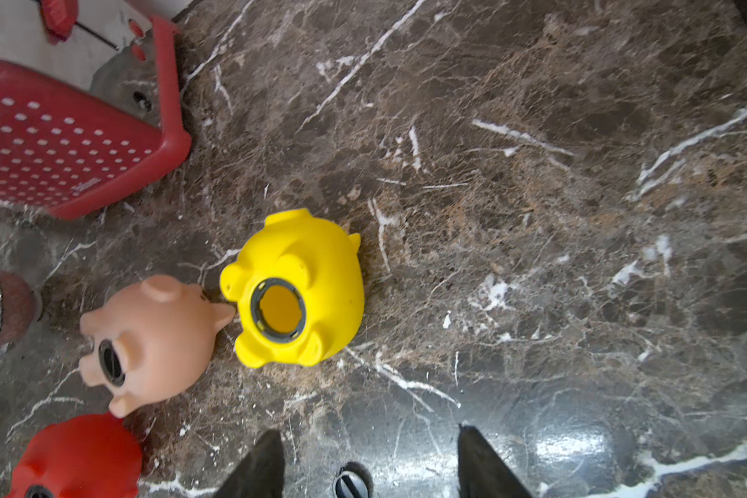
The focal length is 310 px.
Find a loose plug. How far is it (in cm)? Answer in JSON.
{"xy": [352, 487], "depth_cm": 29.6}
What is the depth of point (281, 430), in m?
0.329
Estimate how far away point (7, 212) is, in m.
0.549
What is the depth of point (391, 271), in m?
0.291
